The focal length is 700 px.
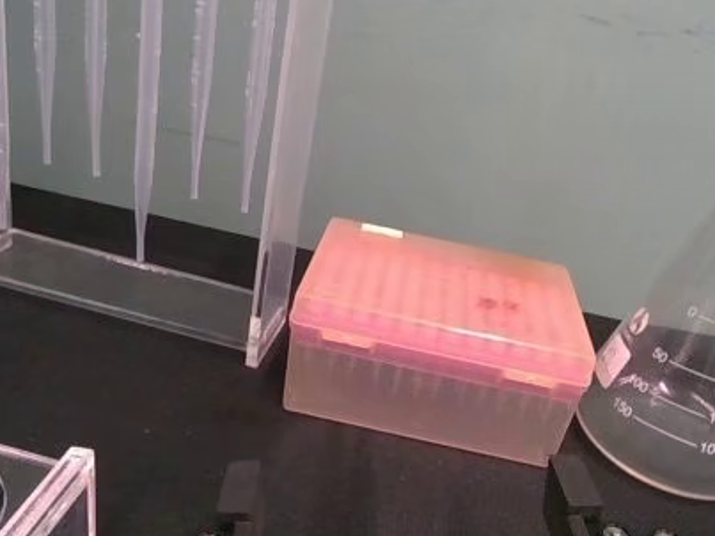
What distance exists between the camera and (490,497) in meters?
0.263

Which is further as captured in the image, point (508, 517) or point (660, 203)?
point (660, 203)

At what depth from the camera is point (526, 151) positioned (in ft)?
2.233

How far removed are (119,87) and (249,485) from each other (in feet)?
2.115

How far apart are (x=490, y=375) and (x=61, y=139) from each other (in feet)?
2.080

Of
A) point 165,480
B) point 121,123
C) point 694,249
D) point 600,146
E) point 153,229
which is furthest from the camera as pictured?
point 121,123

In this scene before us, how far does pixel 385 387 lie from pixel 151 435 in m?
0.090

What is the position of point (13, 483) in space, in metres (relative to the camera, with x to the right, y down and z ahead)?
(-0.069, 0.044, 0.140)

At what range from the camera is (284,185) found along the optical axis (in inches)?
11.30

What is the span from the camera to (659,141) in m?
0.659

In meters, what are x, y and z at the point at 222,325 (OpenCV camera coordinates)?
(-0.062, 0.027, 0.324)

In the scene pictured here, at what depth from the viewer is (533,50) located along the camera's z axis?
0.637 meters

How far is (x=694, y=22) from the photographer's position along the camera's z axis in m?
0.608

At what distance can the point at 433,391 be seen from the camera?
27.3 cm

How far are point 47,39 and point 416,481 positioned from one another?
0.232 m

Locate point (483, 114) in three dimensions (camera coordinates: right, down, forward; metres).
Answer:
(0.121, -0.148, 0.669)

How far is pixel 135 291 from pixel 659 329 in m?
0.233

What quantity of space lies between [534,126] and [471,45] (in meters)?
0.100

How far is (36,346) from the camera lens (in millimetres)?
294

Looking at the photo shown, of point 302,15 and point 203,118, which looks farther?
point 203,118

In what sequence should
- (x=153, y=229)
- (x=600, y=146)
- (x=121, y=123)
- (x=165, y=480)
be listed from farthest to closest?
(x=121, y=123)
(x=600, y=146)
(x=153, y=229)
(x=165, y=480)

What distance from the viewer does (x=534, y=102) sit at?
2.157ft

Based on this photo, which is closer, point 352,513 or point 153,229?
point 352,513
